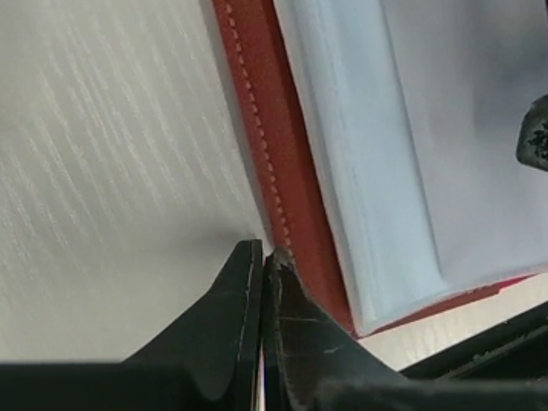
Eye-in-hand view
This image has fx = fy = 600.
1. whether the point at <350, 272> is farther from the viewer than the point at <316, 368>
Yes
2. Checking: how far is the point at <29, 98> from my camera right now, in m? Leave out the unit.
0.131
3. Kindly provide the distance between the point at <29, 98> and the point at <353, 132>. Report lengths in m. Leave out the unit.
0.075
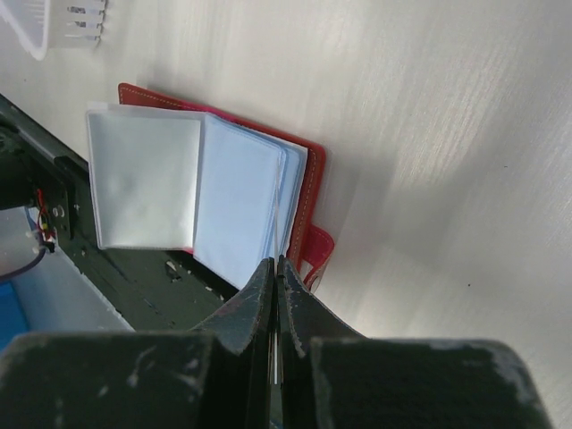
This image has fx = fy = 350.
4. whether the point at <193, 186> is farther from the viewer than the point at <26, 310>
No
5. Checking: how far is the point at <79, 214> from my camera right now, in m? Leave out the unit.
0.357
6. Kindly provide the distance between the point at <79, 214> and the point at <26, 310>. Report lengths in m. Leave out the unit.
0.416
